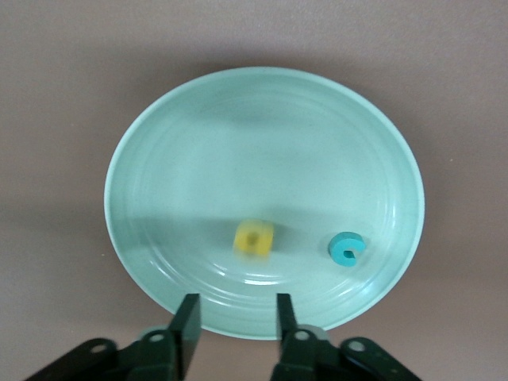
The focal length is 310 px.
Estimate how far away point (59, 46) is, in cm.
17.2
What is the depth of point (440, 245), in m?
0.22
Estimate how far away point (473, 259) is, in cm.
22.8
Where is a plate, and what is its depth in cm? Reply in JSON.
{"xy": [279, 146], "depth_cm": 19.0}
